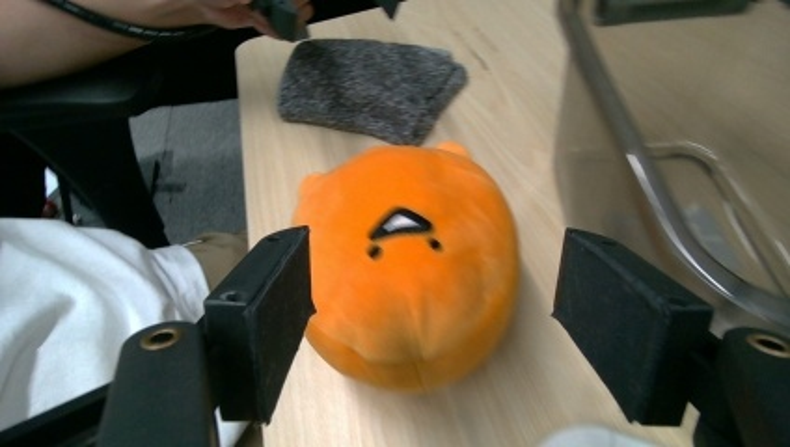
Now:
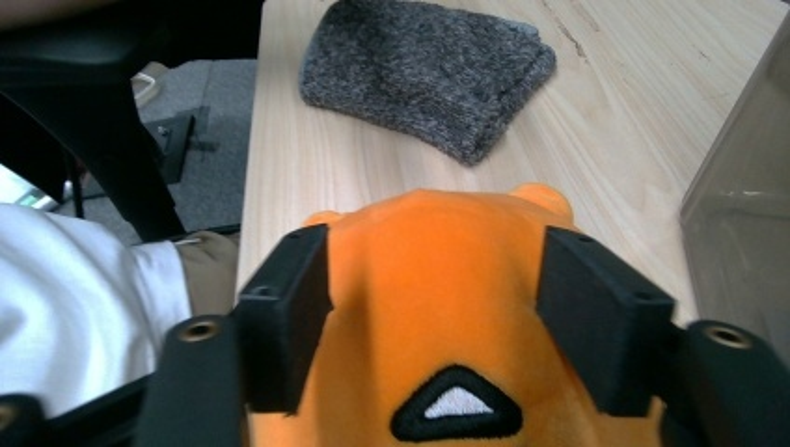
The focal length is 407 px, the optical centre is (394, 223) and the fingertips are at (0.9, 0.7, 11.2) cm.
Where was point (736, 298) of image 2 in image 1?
[588, 211]
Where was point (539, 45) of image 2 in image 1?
[452, 63]
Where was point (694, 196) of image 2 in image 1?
[557, 150]
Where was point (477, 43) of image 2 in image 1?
[408, 65]
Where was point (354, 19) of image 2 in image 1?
[315, 54]
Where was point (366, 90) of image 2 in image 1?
[329, 104]
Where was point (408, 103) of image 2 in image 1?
[362, 111]
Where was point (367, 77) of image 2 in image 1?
[329, 95]
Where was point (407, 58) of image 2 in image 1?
[357, 79]
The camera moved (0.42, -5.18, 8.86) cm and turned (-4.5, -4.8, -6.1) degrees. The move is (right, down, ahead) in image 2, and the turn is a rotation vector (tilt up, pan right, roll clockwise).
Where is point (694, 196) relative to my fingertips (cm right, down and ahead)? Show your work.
In image 1: (557, 150)
Lens distortion: small
Without the rotation = (557, 150) rotated by (4.5, 4.8, 6.1) degrees = (610, 134)
Shift in x = 610 - 694 = -84 px
Pixels from centre = 610 - 394 = 216 px
Depth = (focal length * move right - pixels from centre * move ahead) / shift = (407 * 0.42 - 216 * 8.86) / (-84) = (170.94 - 1913.76) / (-84) = -1742.82 / (-84) = 20.7 cm
Right of the camera = (x - centre x) * depth / focal length = (694 - 394) * 20.7 / 407 = 15.3 cm
Down from the camera = (y - centre y) * depth / focal length = (196 - 223) * 20.7 / 407 = -1.4 cm
Offset = (right, down, depth) - fingertips = (15.3, -1.4, 20.7) - (0.9, 0.7, 11.2) = (14.4, -2.1, 9.5) cm
Between the fingers? no
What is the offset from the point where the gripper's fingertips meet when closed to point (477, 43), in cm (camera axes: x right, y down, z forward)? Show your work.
In image 1: (408, 65)
Lens distortion: small, but the shift is too small to rely on once the turn is undone
Estimated depth ~ 28.9 cm
Right of the camera ~ 6.0 cm
Down from the camera ~ -12.9 cm
Offset = (right, down, depth) - fingertips = (6.0, -12.9, 28.9) - (0.9, 0.7, 11.2) = (5.1, -13.6, 17.7) cm
Between the fingers? no
